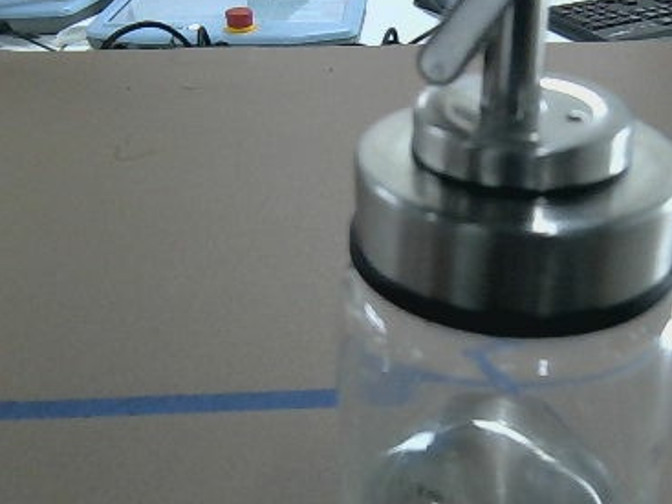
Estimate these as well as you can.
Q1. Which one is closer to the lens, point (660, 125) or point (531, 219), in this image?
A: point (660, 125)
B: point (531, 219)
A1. B

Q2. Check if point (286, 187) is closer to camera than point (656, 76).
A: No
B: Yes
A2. B

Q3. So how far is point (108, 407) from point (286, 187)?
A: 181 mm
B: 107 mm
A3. A

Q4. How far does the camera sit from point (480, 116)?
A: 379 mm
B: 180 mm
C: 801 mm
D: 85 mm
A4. B

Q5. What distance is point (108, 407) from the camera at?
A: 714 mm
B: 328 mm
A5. B

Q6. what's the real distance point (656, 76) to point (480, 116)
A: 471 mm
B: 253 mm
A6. A

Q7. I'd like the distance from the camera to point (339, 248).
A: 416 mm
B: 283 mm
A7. A

